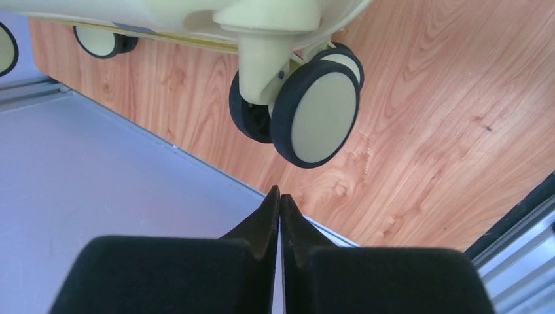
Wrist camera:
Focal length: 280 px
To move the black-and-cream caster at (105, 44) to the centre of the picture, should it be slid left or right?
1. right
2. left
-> 1
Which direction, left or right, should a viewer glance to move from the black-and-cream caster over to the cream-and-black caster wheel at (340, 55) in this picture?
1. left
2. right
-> 2
